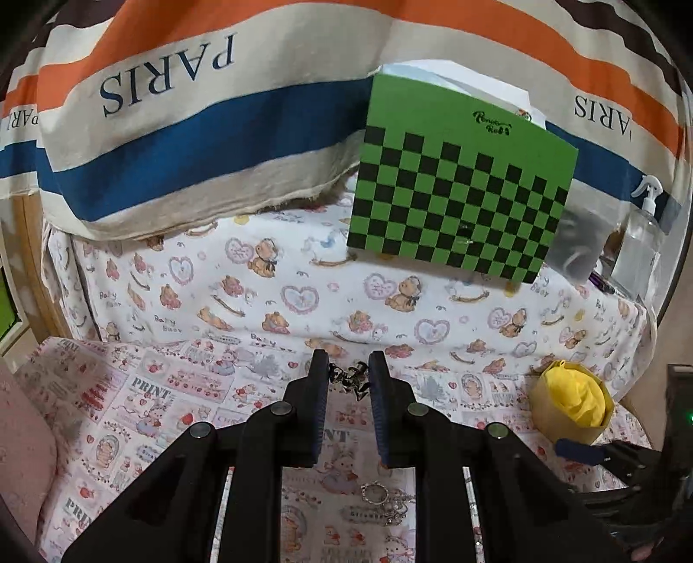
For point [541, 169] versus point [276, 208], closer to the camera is point [541, 169].
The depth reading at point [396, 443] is 0.068 m.
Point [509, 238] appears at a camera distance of 0.182 m.
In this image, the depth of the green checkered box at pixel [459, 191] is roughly 0.168 m.
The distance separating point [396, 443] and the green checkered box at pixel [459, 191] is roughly 0.167 m.
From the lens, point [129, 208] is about 0.179 m away.
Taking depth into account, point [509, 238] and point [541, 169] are 0.064 m apart.
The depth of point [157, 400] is 0.195 m.
